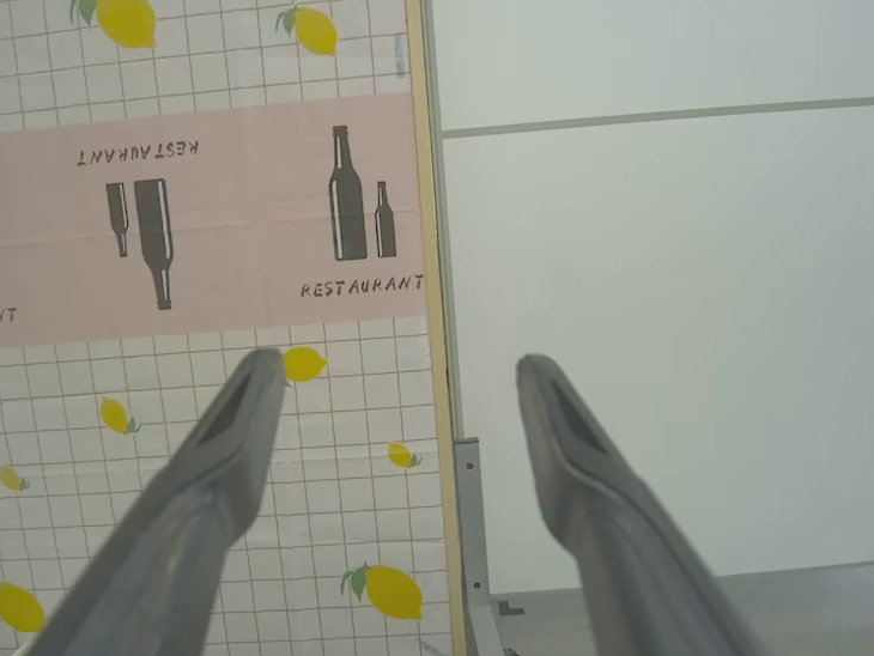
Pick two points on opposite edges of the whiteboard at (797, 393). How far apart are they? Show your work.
Physical span ≈ 73.9 cm
Endpoints: (775, 113), (812, 565)
Span in pixels = √((812 - 775)² + (565 - 113)²) = 454 px
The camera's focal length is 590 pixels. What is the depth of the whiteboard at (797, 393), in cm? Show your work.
Distance from the camera = focal length × physical span / span in pixels = 590 × 73.9 / 454 = 96.0 cm
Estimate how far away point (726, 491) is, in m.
0.959
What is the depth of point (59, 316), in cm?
80.5
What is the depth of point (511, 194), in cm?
92.1
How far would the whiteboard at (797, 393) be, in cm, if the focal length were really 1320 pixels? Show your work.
Distance from the camera = focal length × physical span / span in pixels = 1320 × 73.9 / 454 = 214.9 cm
